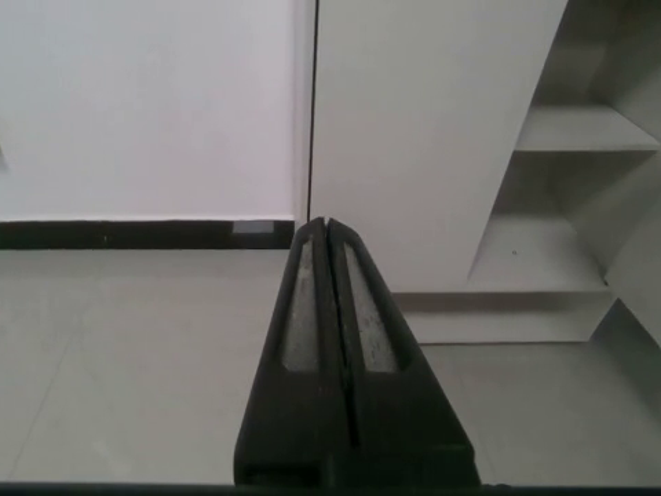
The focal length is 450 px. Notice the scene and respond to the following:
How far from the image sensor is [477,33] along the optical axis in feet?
1.370

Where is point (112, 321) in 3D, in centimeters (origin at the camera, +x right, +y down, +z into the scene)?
(-33.8, 11.4, 66.3)

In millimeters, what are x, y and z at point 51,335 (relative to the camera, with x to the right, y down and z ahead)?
(-419, 132, 632)

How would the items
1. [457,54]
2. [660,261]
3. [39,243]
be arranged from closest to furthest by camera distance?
[457,54]
[660,261]
[39,243]

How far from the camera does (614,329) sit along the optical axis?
2.516ft

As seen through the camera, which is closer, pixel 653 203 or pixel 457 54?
pixel 457 54

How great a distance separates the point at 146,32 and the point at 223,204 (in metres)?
0.282

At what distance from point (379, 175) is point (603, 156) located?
0.357 metres

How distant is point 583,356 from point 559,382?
3.01 inches

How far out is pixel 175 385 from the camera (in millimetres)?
600

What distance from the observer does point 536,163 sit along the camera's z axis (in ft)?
2.459

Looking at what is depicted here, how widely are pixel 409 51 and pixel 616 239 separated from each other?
0.411m

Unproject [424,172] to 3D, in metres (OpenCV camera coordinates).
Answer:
(0.101, -0.081, 0.500)

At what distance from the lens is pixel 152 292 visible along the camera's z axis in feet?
2.348

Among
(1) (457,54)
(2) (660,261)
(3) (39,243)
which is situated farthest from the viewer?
(3) (39,243)

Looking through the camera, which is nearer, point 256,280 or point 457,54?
point 457,54

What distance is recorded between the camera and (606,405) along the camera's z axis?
0.665m

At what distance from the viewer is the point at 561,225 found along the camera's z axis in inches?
28.55

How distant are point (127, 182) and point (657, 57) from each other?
29.26 inches

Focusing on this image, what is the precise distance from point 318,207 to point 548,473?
444 mm

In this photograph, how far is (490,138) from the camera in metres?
0.484

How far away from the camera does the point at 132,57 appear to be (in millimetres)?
601
